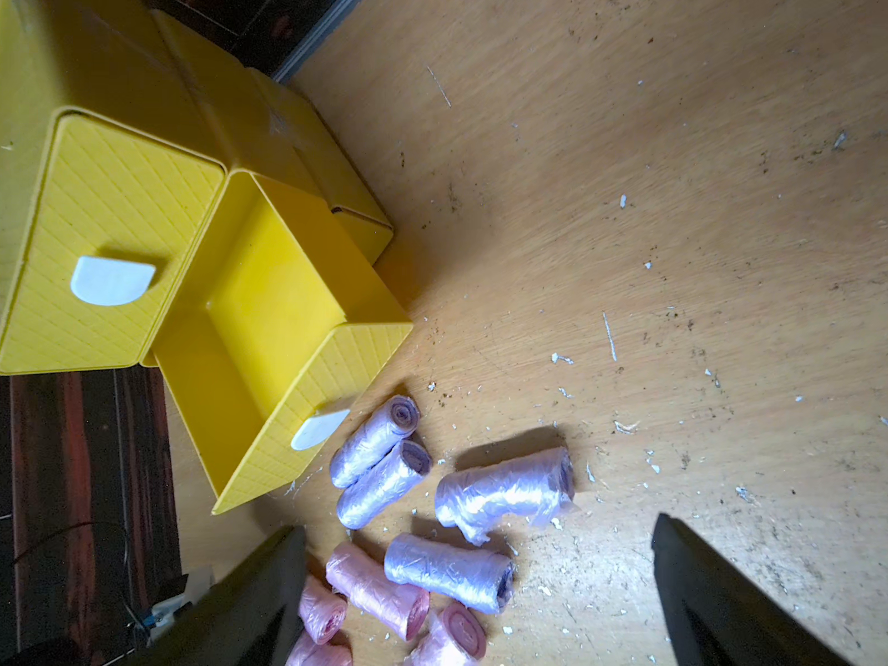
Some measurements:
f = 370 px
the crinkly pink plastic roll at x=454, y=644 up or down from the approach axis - down
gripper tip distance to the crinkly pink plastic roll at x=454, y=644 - 10.0 inches
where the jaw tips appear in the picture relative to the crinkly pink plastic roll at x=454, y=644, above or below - above
